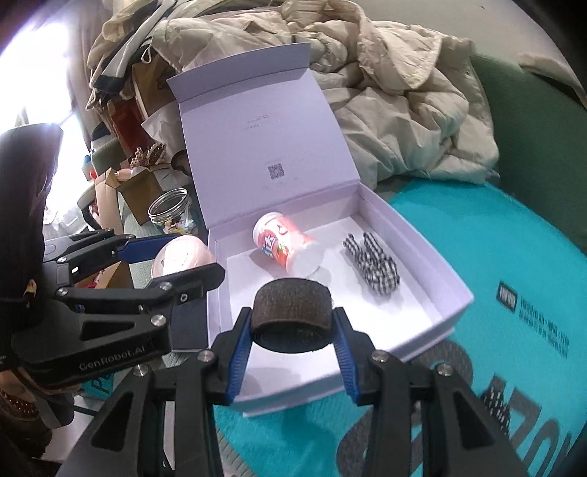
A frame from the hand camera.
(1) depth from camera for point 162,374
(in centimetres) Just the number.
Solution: 6.7
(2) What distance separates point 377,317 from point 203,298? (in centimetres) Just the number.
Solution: 20.9
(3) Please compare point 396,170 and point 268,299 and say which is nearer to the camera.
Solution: point 268,299
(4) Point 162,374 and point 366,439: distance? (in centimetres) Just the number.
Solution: 17.8
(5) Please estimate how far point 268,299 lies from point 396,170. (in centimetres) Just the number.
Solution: 36.5
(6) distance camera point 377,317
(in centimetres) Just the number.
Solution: 21.5
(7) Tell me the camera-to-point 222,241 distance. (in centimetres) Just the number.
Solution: 30.4
